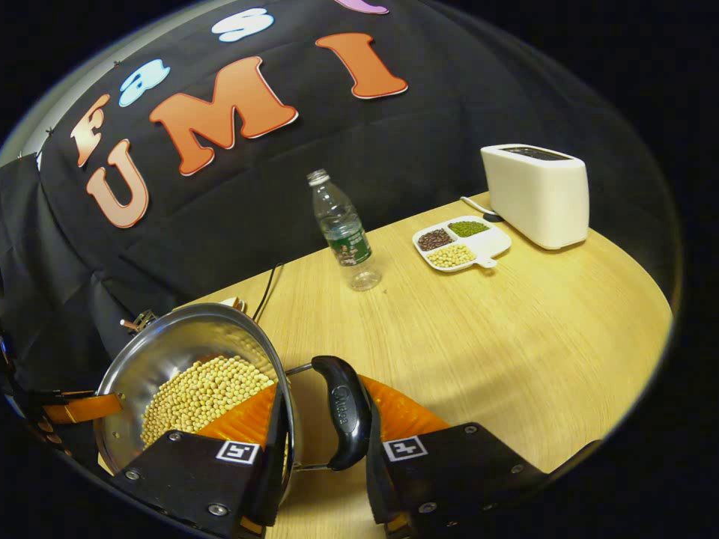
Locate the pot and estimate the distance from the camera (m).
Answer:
(173, 343), 0.200 m

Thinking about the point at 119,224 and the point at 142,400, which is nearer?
the point at 142,400

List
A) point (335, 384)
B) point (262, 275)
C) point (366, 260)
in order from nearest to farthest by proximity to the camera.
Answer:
1. point (335, 384)
2. point (366, 260)
3. point (262, 275)

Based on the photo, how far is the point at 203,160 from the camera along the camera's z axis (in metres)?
0.477

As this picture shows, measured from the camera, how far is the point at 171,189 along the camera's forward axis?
1.630 ft

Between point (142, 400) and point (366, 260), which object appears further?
point (366, 260)

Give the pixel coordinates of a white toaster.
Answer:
(537, 195)

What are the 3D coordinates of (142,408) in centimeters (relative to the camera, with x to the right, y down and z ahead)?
(-24.8, 19.3, 14.6)

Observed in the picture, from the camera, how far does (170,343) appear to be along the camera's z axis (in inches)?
7.80

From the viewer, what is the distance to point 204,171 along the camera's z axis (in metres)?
0.496

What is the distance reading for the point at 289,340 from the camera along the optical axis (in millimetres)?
365

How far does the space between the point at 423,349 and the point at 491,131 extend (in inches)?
28.38

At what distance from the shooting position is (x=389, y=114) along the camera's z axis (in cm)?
50.3

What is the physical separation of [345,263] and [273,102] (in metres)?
0.501

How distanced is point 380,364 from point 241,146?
624 millimetres

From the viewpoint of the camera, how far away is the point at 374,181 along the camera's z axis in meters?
0.601

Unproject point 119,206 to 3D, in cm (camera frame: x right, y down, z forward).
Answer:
(-78.7, -26.0, 46.8)

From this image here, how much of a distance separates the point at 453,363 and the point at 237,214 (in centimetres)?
63.6

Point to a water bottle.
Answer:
(346, 231)

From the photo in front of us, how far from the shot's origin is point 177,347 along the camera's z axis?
0.202 meters
